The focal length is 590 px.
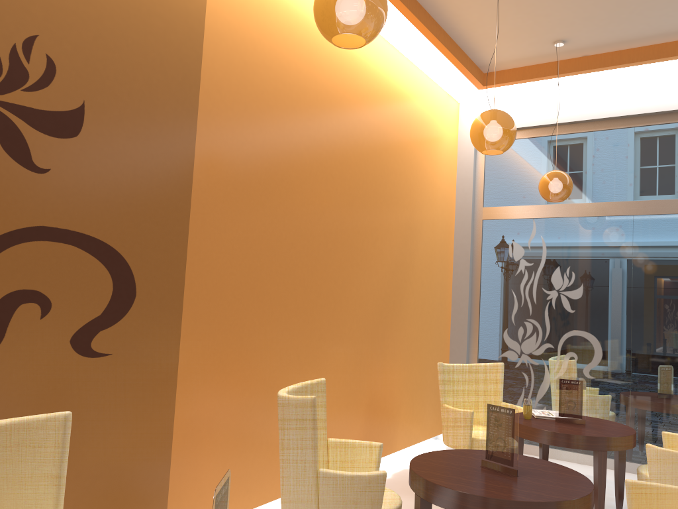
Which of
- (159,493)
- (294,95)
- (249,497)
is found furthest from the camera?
(294,95)

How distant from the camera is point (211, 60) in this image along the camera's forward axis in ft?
11.5

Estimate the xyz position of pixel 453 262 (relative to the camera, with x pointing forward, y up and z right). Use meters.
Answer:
(6.73, -0.09, 1.31)

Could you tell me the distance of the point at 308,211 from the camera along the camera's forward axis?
434cm

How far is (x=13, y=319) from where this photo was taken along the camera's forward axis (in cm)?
252

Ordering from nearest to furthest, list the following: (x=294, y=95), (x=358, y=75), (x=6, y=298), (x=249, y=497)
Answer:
1. (x=6, y=298)
2. (x=249, y=497)
3. (x=294, y=95)
4. (x=358, y=75)

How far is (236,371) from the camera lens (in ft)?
12.1

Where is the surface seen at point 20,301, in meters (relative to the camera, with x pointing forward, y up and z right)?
(2.54, -0.20, -1.38)

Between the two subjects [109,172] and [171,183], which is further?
[171,183]

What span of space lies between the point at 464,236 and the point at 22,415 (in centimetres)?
508

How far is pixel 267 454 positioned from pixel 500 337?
338 centimetres

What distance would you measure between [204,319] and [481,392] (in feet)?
9.39

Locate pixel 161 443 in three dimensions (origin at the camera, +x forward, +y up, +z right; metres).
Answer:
(3.19, -1.03, -0.96)

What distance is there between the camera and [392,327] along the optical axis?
216 inches

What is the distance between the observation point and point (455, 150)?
6.78 metres

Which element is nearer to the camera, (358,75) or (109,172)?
(109,172)

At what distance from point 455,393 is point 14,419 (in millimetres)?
3856

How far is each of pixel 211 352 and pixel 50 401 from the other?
101 cm

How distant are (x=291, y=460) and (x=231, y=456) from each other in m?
0.94

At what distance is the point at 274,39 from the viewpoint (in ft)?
13.1

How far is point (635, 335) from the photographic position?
5.73 m

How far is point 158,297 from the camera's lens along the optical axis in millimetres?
3174
